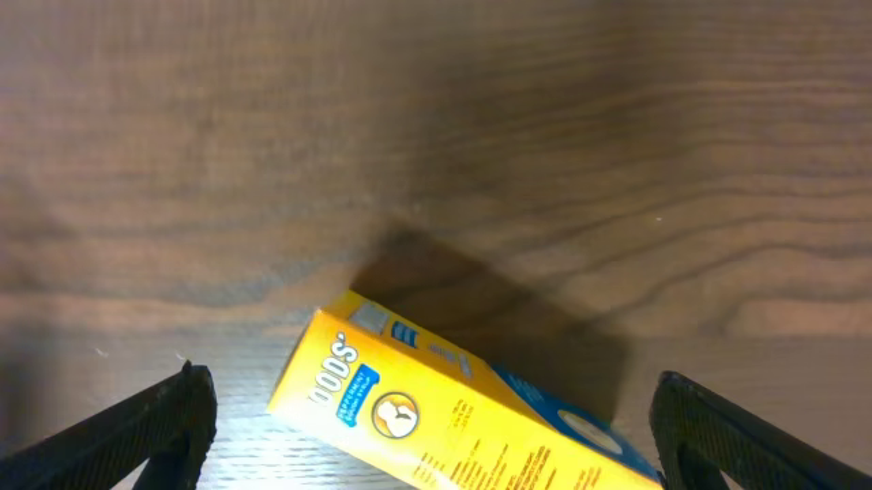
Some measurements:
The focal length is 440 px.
Would you say the yellow box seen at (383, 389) is left or right of the gripper?

left

Is the yellow box beyond where the jaws end up after a 4.3 in advance along their pointing direction?

no

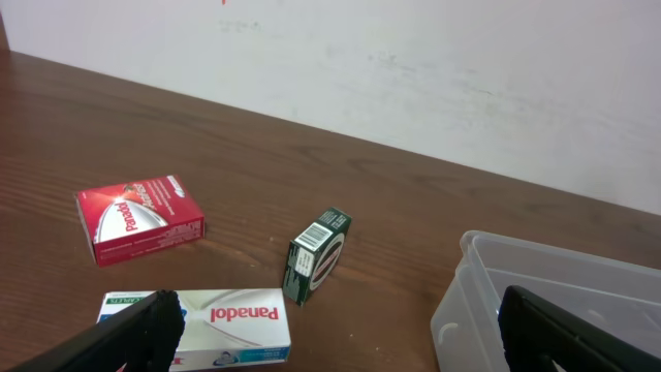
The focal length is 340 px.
Would you say the white box seen at (238, 329) is left or right of the gripper?

left

Is the white box seen at (238, 329) beyond where the jaws end up after a 9 in advance along their pointing direction?

no

